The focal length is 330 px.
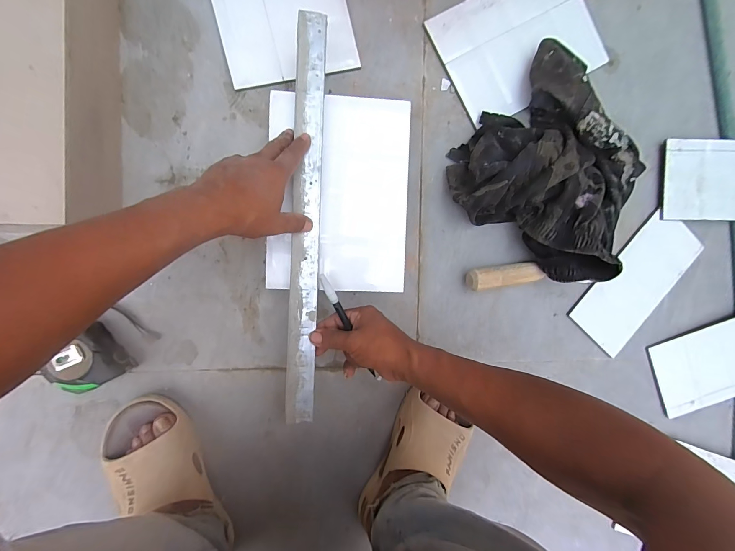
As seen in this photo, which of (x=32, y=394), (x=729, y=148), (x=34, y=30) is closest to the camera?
(x=34, y=30)

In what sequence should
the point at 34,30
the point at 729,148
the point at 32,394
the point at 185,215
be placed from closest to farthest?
the point at 185,215, the point at 34,30, the point at 32,394, the point at 729,148

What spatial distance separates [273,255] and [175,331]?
0.613ft

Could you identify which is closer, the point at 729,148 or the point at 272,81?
the point at 272,81

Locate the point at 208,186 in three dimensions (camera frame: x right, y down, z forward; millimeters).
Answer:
(-142, -79, 298)

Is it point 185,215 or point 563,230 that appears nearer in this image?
point 185,215

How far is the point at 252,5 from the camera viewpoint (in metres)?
0.46

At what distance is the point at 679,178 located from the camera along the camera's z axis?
53.7 centimetres

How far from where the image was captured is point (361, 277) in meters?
0.44

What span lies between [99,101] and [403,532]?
62.9 cm

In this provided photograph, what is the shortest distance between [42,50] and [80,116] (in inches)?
2.54

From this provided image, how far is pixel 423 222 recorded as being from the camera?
0.51 m

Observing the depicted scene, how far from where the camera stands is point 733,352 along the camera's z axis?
1.820 feet

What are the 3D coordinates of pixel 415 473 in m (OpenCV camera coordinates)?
(0.063, 0.262, 0.442)

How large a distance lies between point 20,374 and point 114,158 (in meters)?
0.33

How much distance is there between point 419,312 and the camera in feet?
1.70

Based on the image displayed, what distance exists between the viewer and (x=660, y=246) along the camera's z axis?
0.55m

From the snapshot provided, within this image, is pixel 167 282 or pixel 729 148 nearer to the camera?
pixel 167 282

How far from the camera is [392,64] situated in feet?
1.62

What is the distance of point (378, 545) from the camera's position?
0.41 metres

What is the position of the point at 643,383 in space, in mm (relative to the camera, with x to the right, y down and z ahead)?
(466, 183, 565)

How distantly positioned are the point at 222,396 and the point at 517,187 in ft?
1.67

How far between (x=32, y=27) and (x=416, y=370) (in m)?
0.54
